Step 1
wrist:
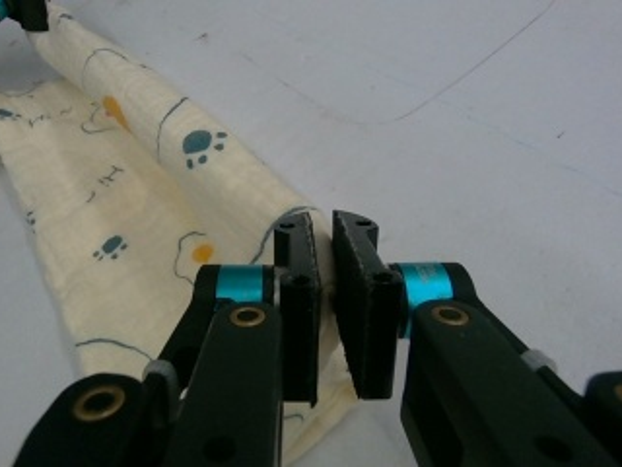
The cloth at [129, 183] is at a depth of 8.4 in.
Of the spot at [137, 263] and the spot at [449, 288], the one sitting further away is the spot at [137, 263].
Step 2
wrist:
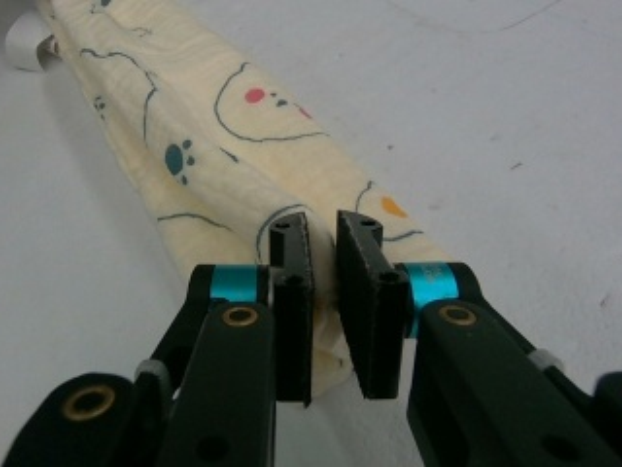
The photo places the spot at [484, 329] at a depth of 2.6 in.
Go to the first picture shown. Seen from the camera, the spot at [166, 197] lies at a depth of 7.9 in.
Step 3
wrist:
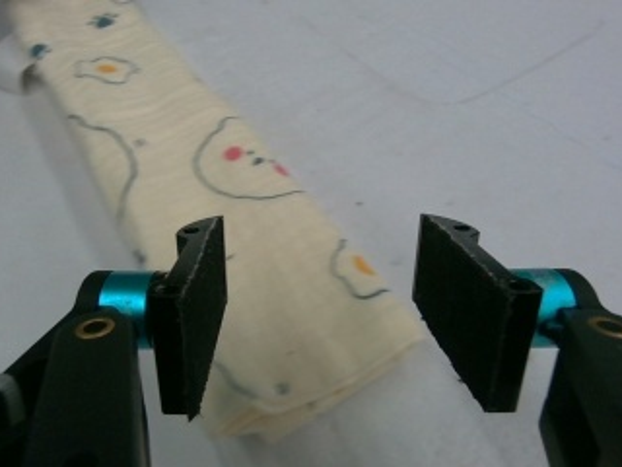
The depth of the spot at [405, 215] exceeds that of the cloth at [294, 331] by 1.6 in.
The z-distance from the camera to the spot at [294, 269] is 6.0 in.
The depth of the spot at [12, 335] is 6.1 in.
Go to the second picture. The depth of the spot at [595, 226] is 5.4 in.
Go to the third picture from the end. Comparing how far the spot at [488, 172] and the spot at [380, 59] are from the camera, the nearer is the spot at [488, 172].
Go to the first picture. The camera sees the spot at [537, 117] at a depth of 7.4 in.
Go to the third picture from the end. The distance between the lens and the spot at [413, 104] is 8.1 in.
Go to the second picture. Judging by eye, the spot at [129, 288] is 5.8 in from the camera.
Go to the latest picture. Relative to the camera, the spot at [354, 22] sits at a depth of 10.5 in.
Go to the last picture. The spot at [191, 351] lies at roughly 2.8 in from the camera.
